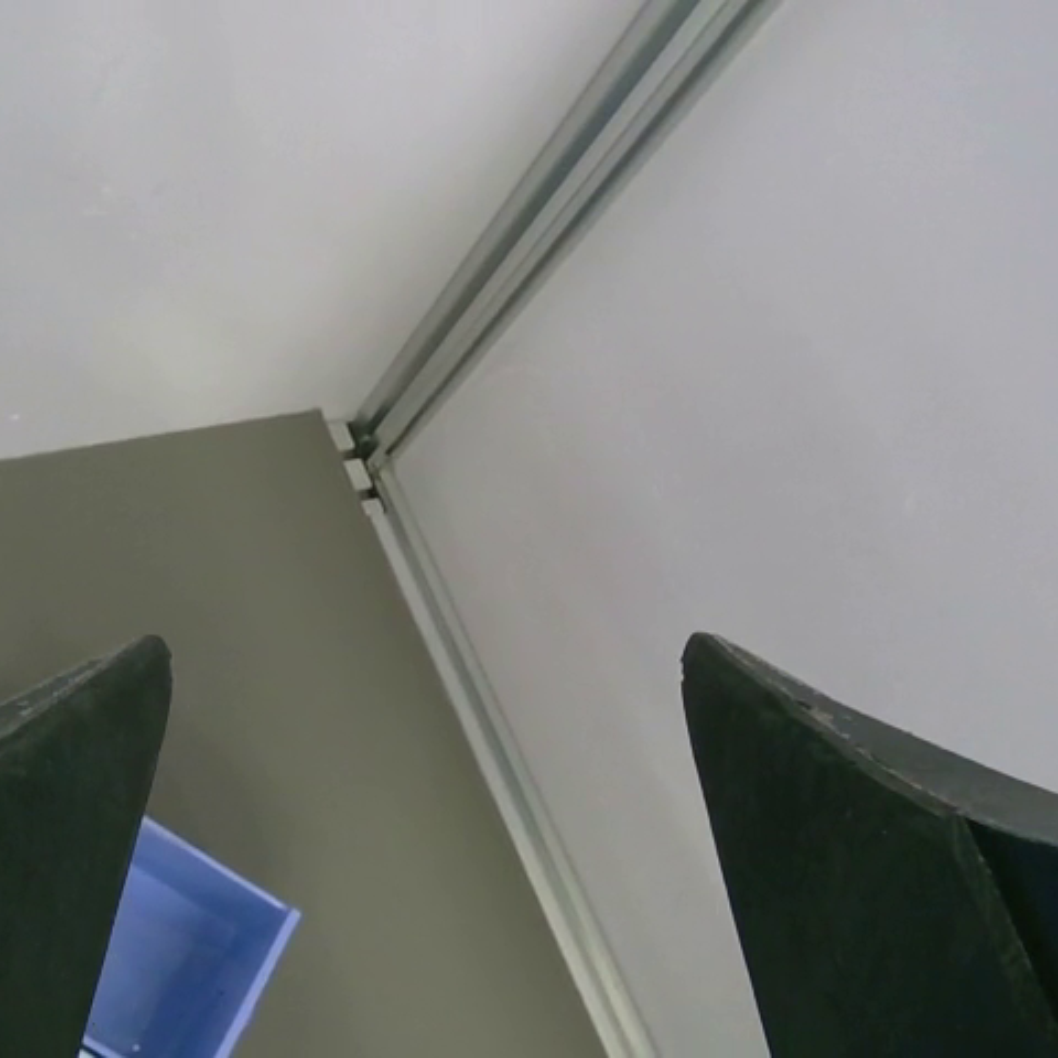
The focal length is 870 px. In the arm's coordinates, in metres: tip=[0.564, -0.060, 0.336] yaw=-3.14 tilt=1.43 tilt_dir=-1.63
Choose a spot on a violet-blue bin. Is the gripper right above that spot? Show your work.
Violet-blue bin: at (197, 942)
Where the gripper would land: (140, 899)
Error right in the image ~ 0.028 m
Error up in the image ~ -0.016 m
Image right, in the arm's axes = (cos(yaw), sin(yaw)) = (cos(-3.14), sin(-3.14)) = (-1.000, -0.002)
Image up, in the arm's axes = (-sin(yaw), cos(yaw)) = (0.002, -1.000)
Move = error right * image right + error up * image up = 0.028 * (-1.000, -0.002) + (-0.016) * (0.002, -1.000) = (-0.028, 0.016) m
Target = tip + move = (0.564, -0.060) + (-0.028, 0.016) = (0.536, -0.044) m
Length of the move = sqrt((-0.028)**2 + 0.016**2) = 0.032 m
Lined up (within 0.02 m)? 0.032 >= 0.02, so no
